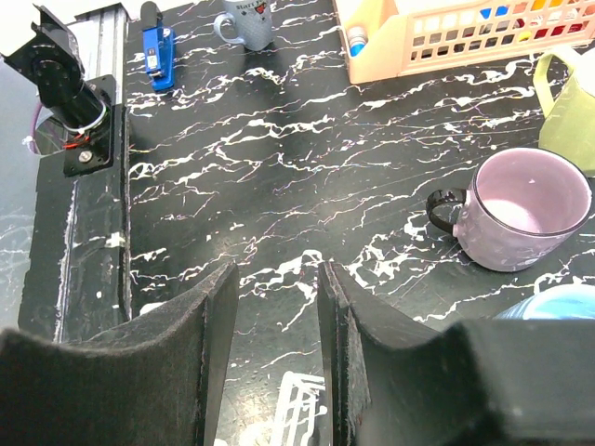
Tell the distance of the fingers tips to the light blue cup seen at 562,301. Answer in centimeters. Tell me briefly.
My estimate: 23.0 cm.
How far from the tips of my gripper is the mauve cup seen at 525,202 (centimeters)? Tell me briefly.
Estimated at 30.3 cm.
